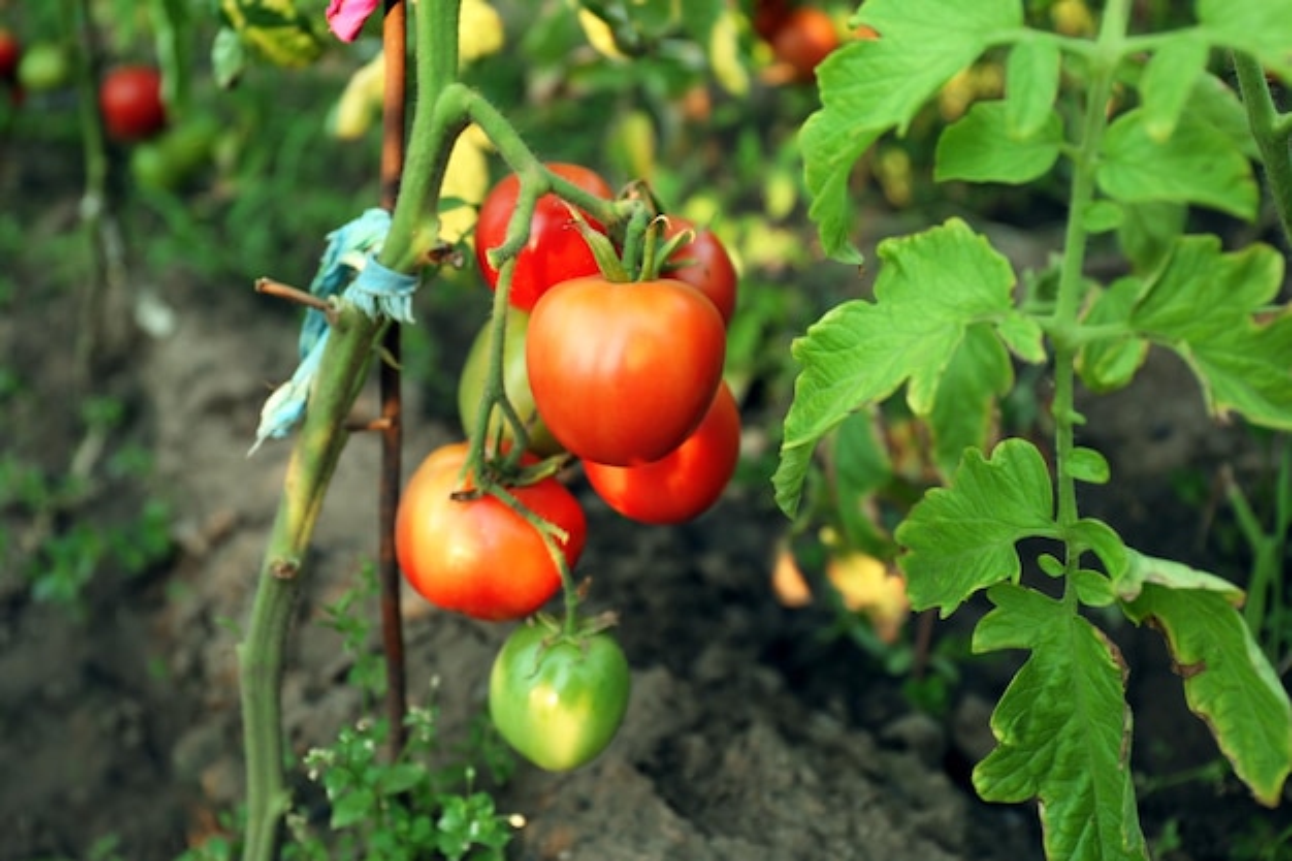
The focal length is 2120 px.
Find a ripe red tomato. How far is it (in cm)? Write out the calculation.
Location: (624, 366)
Edge pixels: (531, 383), (725, 347)
Size in pixels = √((725 - 531)² + (383 - 347)²) = 197 px
Actual size ≈ 6.8 cm
Distance from the camera = focal length · actual size / size in pixels = 2120 · 6.8 / 197 = 73.2 cm
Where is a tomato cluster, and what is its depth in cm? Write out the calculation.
Location: (593, 416)
Edge pixels: (506, 738), (609, 188)
Size in pixels = √((609 - 506)² + (738 - 188)²) = 560 px
Actual size ≈ 20.8 cm
Distance from the camera = focal length · actual size / size in pixels = 2120 · 20.8 / 560 = 78.7 cm
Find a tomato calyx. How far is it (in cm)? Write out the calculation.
Location: (572, 626)
Edge pixels: (527, 624), (618, 624)
Size in pixels = 618 - 527 = 91 px
Actual size ≈ 3.5 cm
Distance from the camera = focal length · actual size / size in pixels = 2120 · 3.5 / 91 = 81.5 cm
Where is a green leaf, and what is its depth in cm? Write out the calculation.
Location: (896, 337)
Edge pixels: (772, 477), (991, 248)
Size in pixels = √((991 - 772)² + (477 - 248)²) = 317 px
Actual size ≈ 10.2 cm
Distance from the camera = focal length · actual size / size in pixels = 2120 · 10.2 / 317 = 68.2 cm
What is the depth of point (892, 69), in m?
0.651
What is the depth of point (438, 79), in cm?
75.8
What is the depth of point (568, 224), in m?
0.746
